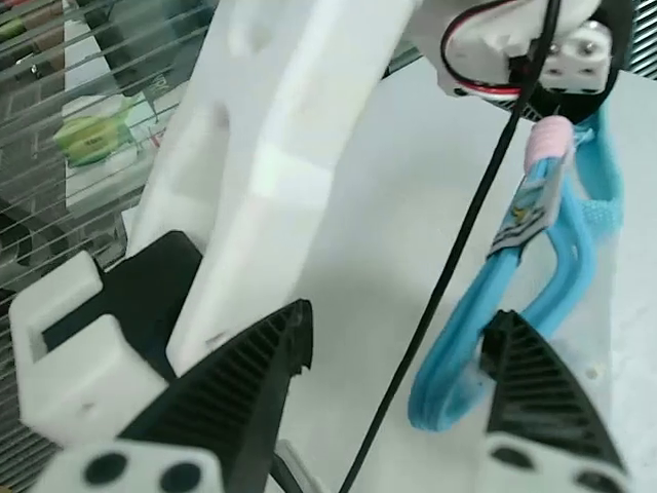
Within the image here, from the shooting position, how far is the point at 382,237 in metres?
0.459

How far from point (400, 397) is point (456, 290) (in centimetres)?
10.4

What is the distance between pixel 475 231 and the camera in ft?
1.416

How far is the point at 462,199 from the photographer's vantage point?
466 mm

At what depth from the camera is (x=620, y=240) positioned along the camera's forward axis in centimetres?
38.6

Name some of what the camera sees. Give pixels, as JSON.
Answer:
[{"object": "cable", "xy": [454, 254]}]

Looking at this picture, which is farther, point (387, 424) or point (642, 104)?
point (642, 104)

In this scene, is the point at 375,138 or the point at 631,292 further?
the point at 375,138

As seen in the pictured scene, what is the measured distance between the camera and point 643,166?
1.429ft

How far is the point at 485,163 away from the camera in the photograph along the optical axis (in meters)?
0.495

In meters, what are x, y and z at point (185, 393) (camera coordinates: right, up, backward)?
(-0.031, -0.030, -0.095)

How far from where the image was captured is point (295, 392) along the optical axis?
0.365m

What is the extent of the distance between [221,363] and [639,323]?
1.103 feet

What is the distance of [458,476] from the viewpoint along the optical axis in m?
0.296

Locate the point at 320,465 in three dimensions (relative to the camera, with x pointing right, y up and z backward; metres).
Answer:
(-0.012, -0.151, -0.321)

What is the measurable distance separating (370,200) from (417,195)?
2.00 inches

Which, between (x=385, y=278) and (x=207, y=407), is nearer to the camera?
(x=207, y=407)
